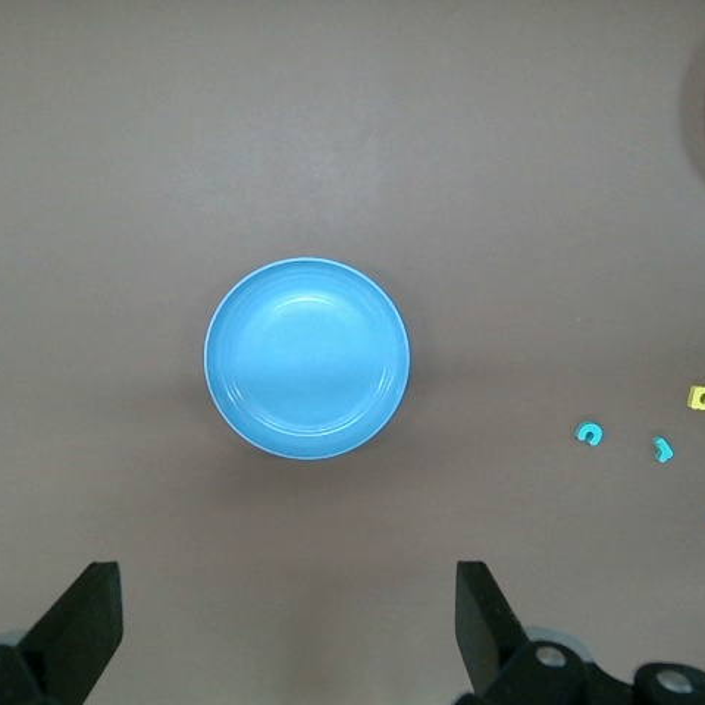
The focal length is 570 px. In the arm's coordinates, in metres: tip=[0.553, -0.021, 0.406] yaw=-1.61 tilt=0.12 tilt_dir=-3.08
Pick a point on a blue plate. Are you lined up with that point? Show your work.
Blue plate: at (307, 348)
Spot straight below the gripper: (310, 338)
Error right in the image: about -0.004 m
Error up in the image: about -0.010 m
Image right, in the arm's axes = (cos(yaw), sin(yaw)) = (cos(-1.61), sin(-1.61)) = (-0.039, -0.999)
Image up, in the arm's axes = (-sin(yaw), cos(yaw)) = (0.999, -0.039)
Move = error right * image right + error up * image up = -0.004 * (-0.039, -0.999) + (-0.010) * (0.999, -0.039) = (-0.010, 0.004) m
New position = tip + move = (0.553, -0.021) + (-0.010, 0.004) = (0.543, -0.017) m
Distance to move = sqrt((-0.010)^2 + 0.004^2) = 0.011 m
Lined up (within 0.02 m)? 0.011 < 0.02, so yes
